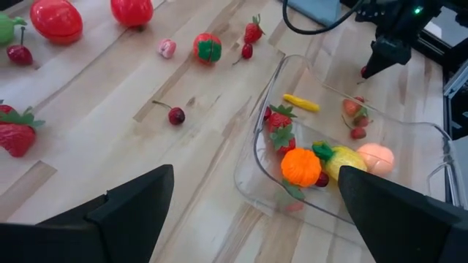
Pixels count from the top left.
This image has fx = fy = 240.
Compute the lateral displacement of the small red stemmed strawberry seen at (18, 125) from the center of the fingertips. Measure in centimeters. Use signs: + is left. 23.7
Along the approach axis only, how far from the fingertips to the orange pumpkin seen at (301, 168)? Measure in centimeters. 17.2
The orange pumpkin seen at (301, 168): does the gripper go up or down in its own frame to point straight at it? down
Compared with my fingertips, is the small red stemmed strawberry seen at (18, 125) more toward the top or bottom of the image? top
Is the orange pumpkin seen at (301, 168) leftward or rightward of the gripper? right
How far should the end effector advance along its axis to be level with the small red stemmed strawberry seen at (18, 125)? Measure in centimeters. 13.5
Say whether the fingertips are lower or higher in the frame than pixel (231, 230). higher
